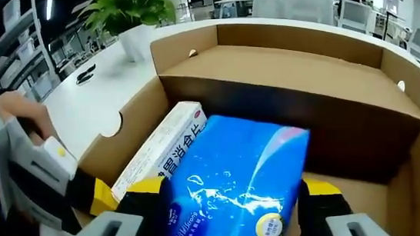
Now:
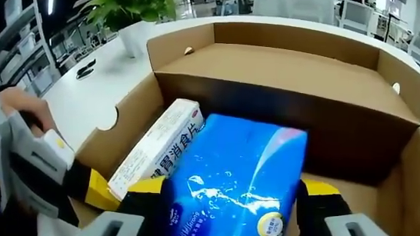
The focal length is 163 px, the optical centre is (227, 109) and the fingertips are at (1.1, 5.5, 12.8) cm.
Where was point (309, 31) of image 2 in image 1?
[311, 31]
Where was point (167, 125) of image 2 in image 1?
[169, 127]
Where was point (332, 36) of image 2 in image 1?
[334, 36]
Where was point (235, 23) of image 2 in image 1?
[238, 25]
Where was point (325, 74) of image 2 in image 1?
[329, 74]
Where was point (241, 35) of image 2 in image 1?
[243, 37]
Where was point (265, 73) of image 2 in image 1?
[270, 75]
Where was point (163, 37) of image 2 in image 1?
[167, 39]
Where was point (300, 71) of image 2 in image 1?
[305, 72]
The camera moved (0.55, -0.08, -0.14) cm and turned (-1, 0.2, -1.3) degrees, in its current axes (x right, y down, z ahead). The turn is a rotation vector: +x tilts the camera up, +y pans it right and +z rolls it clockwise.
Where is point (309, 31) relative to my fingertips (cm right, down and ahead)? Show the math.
Same point in image 1: (311, 31)
Lens distortion: too large to triangulate
Depth by eye ~ 20.8 cm
Right of the camera ~ 12.8 cm
Down from the camera ~ -12.0 cm
Offset = (right, down, depth) - fingertips = (12.8, -12.0, 20.8) - (1.1, 5.5, 12.8) = (11.7, -17.5, 8.0) cm
If I closed now, would that point be between the fingertips? no
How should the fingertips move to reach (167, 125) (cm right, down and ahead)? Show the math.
Same point in image 1: (169, 127)
Lens distortion: small
Without the rotation = (169, 127) rotated by (1, -0.2, 1.3) degrees = (168, 123)
Disparity in y = 123 - 125 = -2 px, too small to triangulate
Depth by eye ~ 14.1 cm
Right of the camera ~ -5.5 cm
Down from the camera ~ 1.5 cm
Offset = (right, down, depth) - fingertips = (-5.5, 1.5, 14.1) - (1.1, 5.5, 12.8) = (-6.6, -4.0, 1.3) cm
If I closed now, would that point be between the fingertips? no
